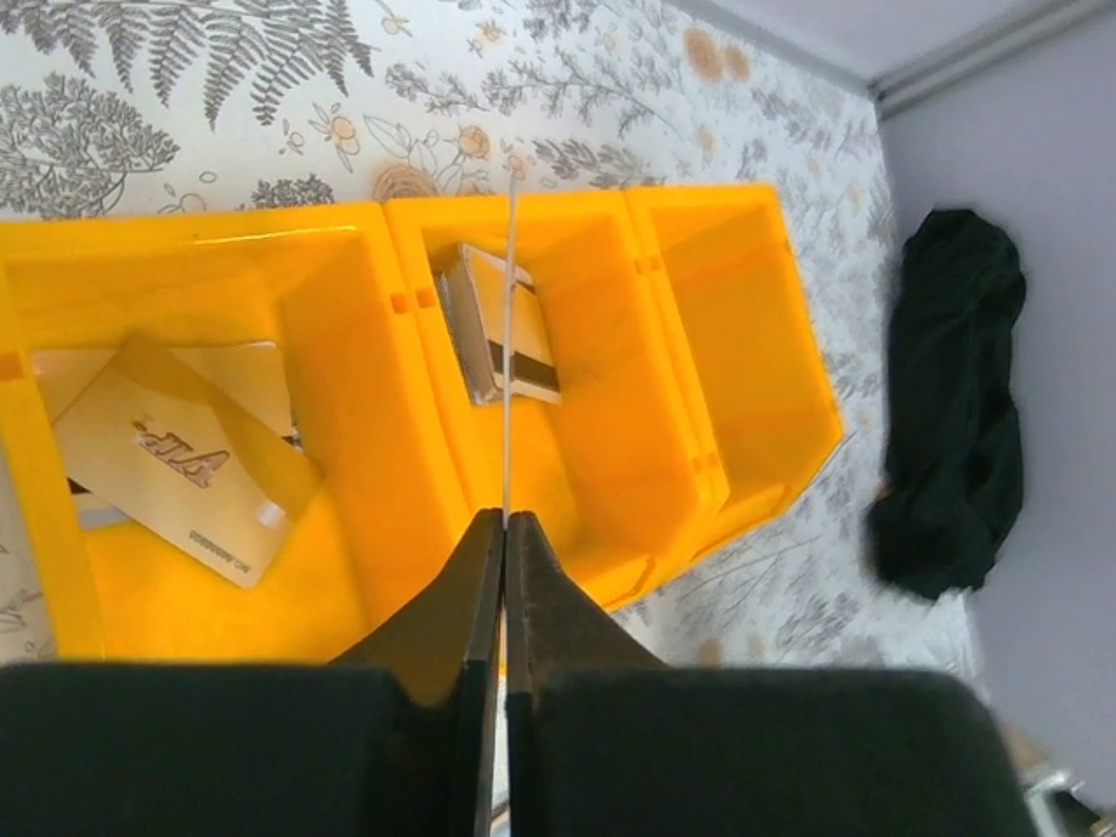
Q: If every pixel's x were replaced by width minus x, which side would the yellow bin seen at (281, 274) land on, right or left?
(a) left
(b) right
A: b
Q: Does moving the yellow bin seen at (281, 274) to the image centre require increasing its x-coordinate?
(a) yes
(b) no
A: a
